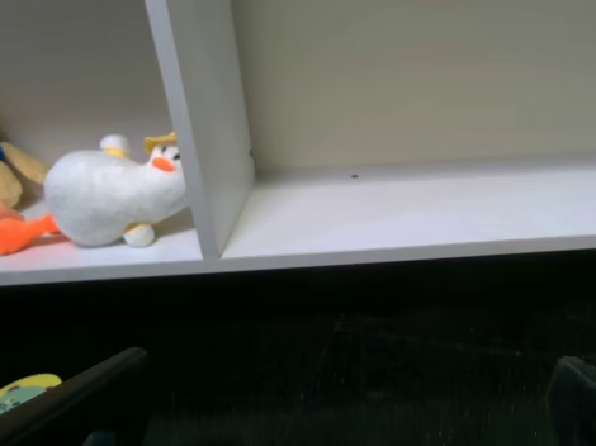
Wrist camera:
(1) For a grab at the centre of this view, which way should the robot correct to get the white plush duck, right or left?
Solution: left
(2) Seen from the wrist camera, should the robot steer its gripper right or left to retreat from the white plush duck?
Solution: right
